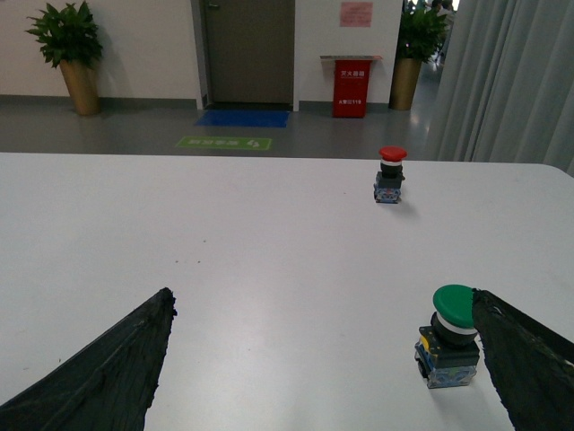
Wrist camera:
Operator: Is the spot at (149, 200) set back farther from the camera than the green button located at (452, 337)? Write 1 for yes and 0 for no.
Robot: 1
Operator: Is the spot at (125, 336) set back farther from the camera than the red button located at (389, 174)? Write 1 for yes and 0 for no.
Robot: 0
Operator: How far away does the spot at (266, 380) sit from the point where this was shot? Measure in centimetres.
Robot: About 27.2 cm
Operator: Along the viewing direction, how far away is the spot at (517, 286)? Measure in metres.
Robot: About 0.367 m
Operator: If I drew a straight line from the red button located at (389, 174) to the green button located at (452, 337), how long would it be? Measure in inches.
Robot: About 11.7 in
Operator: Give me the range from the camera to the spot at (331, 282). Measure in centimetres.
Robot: About 37.0 cm
